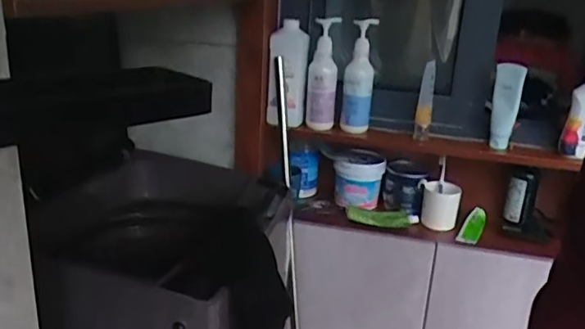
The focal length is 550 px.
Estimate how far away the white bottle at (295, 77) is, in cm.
124.1
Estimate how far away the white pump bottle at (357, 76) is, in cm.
120.9
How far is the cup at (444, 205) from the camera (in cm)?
129.7
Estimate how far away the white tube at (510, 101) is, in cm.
115.8
